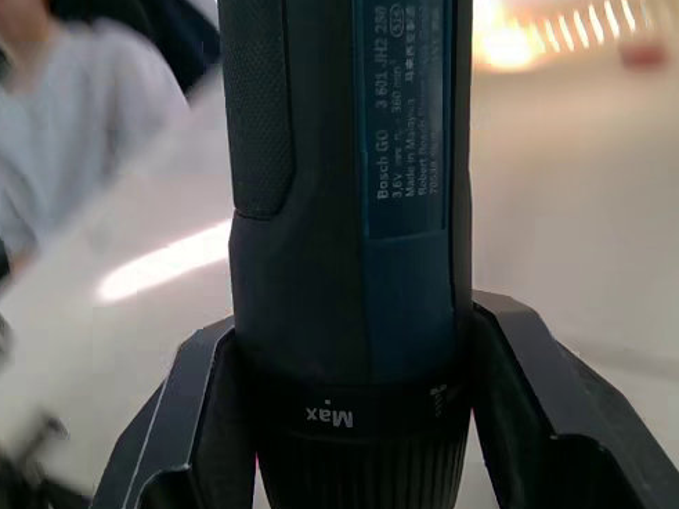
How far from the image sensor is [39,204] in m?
0.997

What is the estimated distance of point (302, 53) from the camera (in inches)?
2.51

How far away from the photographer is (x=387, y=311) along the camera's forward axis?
0.071 metres

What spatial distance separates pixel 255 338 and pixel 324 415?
1.5 centimetres

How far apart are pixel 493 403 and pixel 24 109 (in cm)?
110.0

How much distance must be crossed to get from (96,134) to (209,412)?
1035 mm

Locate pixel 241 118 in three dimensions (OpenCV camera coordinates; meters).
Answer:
(-0.013, -0.018, 0.071)

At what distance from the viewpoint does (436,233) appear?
0.232ft

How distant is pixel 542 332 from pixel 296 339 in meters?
0.033

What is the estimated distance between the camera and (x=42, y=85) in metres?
0.944

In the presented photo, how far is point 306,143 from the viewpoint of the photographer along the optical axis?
6.6 cm

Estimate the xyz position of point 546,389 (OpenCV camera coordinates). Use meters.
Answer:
(0.025, 0.016, 0.063)

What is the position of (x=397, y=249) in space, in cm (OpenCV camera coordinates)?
(0.7, -0.1, 6.9)

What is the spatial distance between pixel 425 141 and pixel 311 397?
0.125 feet

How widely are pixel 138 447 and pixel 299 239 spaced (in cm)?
3.2

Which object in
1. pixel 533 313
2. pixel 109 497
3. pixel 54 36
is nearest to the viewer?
pixel 109 497

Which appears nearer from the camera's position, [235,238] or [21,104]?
[235,238]

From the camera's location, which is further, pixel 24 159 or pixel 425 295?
pixel 24 159

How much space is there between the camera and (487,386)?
7.7 cm

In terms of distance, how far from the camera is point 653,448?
61 mm

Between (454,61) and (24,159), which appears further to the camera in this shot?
(24,159)

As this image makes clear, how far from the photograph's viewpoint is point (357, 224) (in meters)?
0.067

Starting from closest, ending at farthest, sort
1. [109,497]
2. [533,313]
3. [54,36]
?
[109,497] < [533,313] < [54,36]
